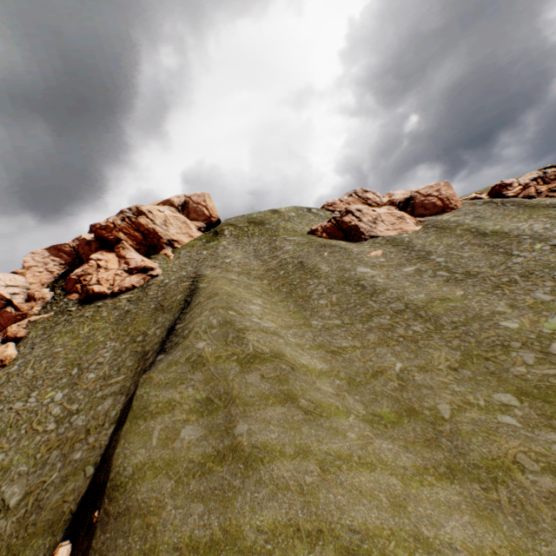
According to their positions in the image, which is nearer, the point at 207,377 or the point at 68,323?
the point at 207,377

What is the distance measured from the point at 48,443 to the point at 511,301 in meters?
39.0

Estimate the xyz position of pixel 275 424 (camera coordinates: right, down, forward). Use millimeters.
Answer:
(-111, 7454, 14156)

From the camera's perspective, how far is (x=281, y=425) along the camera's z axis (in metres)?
14.1

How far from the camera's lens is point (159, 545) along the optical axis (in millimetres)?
10031

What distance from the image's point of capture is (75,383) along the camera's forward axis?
28266mm

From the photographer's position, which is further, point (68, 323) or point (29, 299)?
point (29, 299)

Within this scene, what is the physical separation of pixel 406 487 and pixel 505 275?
22.7 m

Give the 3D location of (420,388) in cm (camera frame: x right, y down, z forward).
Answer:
(876, 679, 1703)

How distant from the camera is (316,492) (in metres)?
10.9

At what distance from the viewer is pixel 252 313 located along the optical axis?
2544cm

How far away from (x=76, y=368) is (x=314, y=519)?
30879 mm

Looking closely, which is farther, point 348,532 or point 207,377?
point 207,377

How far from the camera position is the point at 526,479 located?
11758 millimetres

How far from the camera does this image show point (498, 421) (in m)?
14.3

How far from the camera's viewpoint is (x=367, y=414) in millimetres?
15633

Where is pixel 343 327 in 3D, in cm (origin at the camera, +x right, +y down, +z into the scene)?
(575, 430, 2438)

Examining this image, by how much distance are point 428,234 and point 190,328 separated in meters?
34.0

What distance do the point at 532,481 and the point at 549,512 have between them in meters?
1.16

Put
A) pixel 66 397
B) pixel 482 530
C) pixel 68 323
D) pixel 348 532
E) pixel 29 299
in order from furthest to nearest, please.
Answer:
pixel 29 299 > pixel 68 323 > pixel 66 397 > pixel 482 530 > pixel 348 532

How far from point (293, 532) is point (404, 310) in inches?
749

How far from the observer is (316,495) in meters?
10.8

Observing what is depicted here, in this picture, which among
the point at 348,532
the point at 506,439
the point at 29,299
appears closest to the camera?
the point at 348,532
